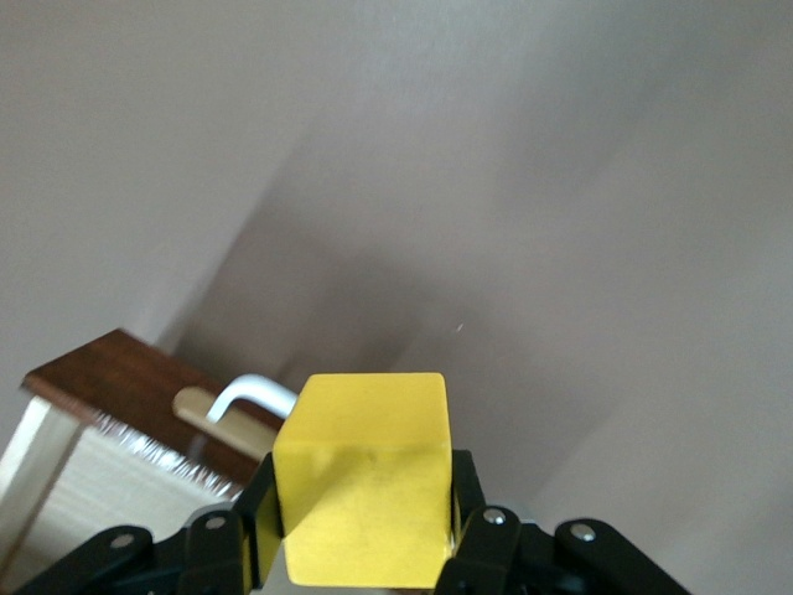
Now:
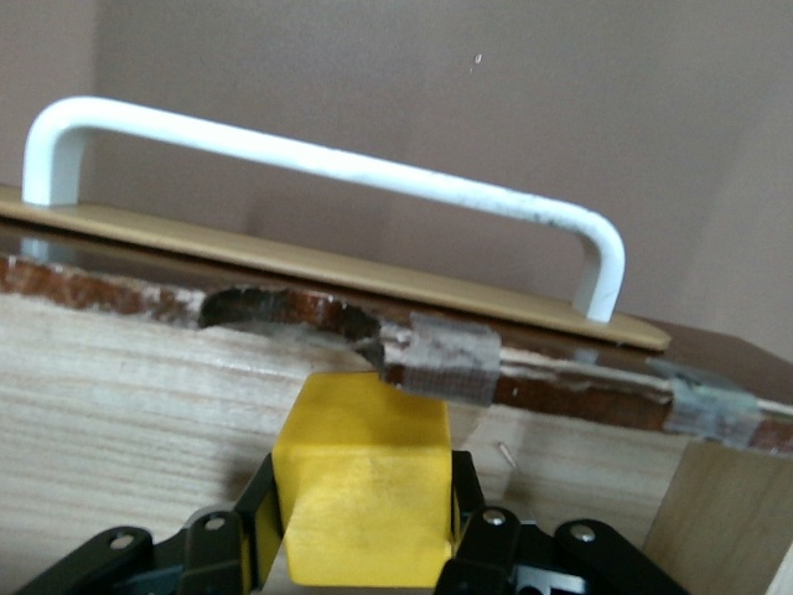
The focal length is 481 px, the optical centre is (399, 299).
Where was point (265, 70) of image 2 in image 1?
[331, 290]
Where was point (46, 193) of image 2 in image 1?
[217, 418]
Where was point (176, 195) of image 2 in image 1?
[246, 336]
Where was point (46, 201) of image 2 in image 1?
[215, 421]
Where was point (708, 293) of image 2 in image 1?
[552, 506]
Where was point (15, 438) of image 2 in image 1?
[123, 489]
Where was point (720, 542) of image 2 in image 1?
out of view
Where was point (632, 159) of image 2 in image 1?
[530, 415]
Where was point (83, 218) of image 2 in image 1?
[232, 439]
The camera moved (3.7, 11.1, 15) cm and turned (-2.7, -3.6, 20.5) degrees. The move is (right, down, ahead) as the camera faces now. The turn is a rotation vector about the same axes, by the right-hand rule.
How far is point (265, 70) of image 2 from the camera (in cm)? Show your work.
Same point in image 1: (331, 290)
Lens distortion: small
Without the rotation = (331, 290) rotated by (2.7, 3.6, -20.5) degrees = (358, 287)
Parallax in y = 287 - 70 = 217 px
Pixels from centre = 287 - 299 = -12 px
Depth = (focal length * move down - pixels from centre * move ahead) / parallax = (481 * 11.1 - (-12) * 15) / 217 = (5339.1 - (-180)) / 217 = 5519.1 / 217 = 25.4 cm
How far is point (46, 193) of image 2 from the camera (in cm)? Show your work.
Same point in image 1: (217, 418)
Lens distortion: small
Without the rotation = (217, 418) rotated by (2.7, 3.6, -20.5) degrees = (299, 442)
Parallax in x = 299 - 46 = 253 px
Pixels from centre = 299 - 399 = -100 px
Depth = (focal length * move right - pixels from centre * move ahead) / parallax = (481 * 3.7 - (-100) * 15) / 253 = (1779.7 - (-1500)) / 253 = 3279.7 / 253 = 13.0 cm
